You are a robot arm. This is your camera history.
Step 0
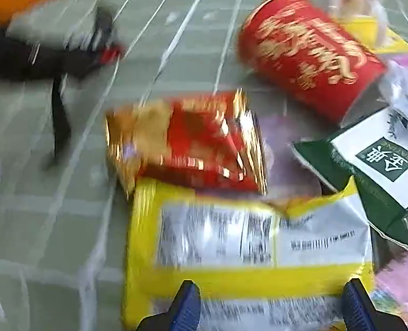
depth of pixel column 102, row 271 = 15.6cm
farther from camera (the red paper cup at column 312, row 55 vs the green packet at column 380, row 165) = the red paper cup
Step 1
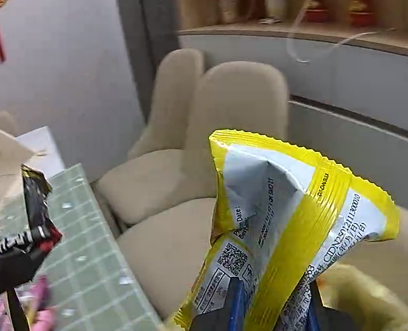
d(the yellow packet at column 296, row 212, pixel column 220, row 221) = 3.4cm
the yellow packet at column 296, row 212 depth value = 9.4cm
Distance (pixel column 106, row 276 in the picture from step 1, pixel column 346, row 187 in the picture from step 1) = 42.6cm
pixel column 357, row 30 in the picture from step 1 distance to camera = 79.5cm
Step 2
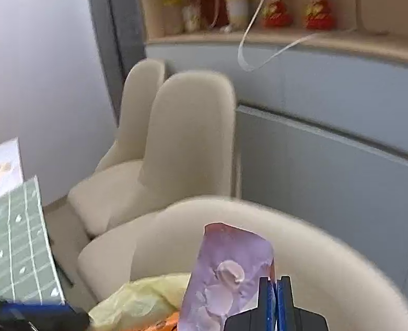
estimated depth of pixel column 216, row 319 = 14.4cm
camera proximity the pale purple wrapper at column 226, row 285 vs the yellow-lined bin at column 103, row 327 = the pale purple wrapper
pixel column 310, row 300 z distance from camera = 24.1cm
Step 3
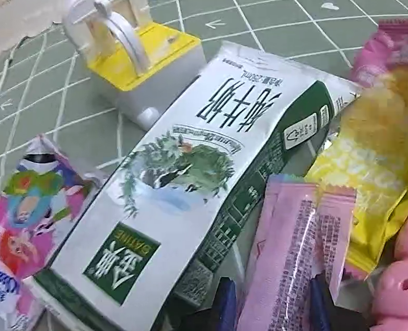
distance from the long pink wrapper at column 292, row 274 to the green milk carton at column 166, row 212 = 4.9cm
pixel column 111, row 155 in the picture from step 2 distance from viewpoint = 154.6cm
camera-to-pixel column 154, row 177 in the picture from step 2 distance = 110.2cm
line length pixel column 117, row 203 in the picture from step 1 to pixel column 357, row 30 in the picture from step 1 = 105.7cm
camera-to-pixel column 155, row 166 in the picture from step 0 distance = 16.5cm
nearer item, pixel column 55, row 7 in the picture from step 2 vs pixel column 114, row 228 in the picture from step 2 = pixel column 114, row 228 in the picture from step 2
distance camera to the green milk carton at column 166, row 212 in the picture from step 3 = 11.4cm
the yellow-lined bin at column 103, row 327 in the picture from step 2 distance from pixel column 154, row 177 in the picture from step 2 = 83.3cm
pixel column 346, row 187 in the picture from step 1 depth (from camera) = 9.6cm
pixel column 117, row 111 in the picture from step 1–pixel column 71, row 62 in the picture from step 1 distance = 50.8cm
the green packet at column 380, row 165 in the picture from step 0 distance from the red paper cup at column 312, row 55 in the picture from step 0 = 7.5cm
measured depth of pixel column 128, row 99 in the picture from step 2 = 141.8cm
